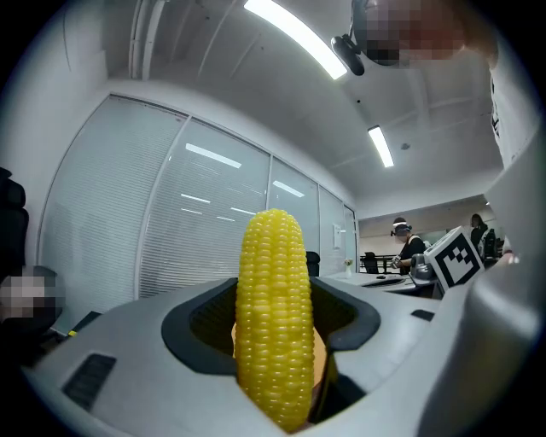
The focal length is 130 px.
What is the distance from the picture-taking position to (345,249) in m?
2.667

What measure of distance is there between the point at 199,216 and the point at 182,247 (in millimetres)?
293

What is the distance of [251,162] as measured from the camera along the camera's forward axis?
1.431 m

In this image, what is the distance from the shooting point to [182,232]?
89.6 centimetres

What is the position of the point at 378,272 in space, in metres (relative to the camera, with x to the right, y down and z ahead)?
(2.727, 1.444, 2.627)

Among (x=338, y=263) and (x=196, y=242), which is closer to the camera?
(x=196, y=242)

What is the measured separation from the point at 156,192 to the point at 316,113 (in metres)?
2.732

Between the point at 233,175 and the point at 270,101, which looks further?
the point at 270,101

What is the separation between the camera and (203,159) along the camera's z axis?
3.557 ft

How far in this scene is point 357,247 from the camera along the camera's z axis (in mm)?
3237

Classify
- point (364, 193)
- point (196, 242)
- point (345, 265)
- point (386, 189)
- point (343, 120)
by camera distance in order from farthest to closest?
point (364, 193) → point (386, 189) → point (343, 120) → point (345, 265) → point (196, 242)

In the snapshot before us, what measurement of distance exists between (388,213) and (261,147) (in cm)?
365.2

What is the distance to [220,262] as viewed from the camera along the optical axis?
3.440 feet

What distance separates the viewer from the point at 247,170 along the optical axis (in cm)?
138.6

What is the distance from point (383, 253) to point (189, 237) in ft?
20.287

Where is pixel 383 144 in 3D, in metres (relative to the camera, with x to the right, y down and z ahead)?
(1.873, -1.227, 1.608)

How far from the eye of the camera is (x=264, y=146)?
161.0 centimetres

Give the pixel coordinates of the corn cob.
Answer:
(275, 316)
